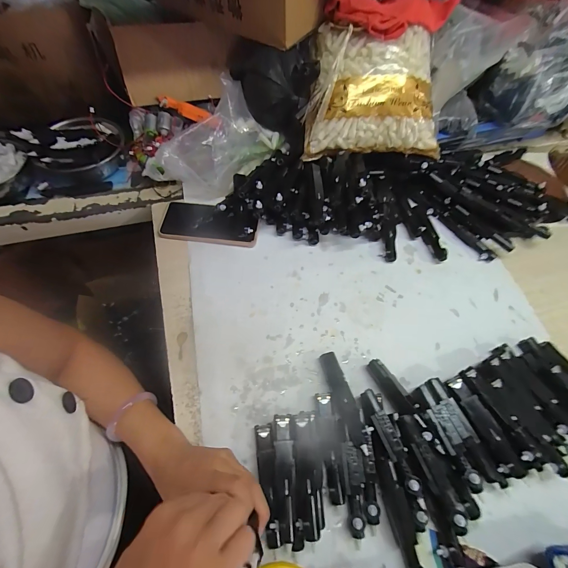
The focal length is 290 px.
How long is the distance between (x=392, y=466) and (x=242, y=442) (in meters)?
0.179

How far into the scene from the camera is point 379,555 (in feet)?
1.040

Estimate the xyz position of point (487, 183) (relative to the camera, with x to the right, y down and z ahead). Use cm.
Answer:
(39.0, -19.2, 56.2)

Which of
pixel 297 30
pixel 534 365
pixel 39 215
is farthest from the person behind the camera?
pixel 39 215

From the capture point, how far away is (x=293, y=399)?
394 millimetres

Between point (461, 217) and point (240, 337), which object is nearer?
point (240, 337)

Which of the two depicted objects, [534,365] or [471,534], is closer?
[471,534]

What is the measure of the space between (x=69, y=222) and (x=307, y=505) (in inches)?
22.66

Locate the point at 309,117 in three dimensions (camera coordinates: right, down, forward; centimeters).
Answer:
(4.4, -29.0, 51.0)

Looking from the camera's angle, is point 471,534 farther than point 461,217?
No

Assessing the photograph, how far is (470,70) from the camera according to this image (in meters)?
0.498

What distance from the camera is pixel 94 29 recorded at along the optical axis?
0.490m

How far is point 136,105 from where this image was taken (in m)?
0.539

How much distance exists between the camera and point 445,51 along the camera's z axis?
49.9 cm

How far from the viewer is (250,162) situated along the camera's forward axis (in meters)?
0.539

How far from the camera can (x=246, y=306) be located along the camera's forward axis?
1.496 ft

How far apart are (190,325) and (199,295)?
5.1cm

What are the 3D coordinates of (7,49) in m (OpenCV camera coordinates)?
(-0.475, -0.403, 0.504)

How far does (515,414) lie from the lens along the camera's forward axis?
35.6cm

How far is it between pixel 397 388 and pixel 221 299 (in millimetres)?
283

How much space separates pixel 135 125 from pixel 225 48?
212mm

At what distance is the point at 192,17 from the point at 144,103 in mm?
169

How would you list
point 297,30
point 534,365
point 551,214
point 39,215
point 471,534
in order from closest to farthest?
point 471,534, point 534,365, point 297,30, point 39,215, point 551,214
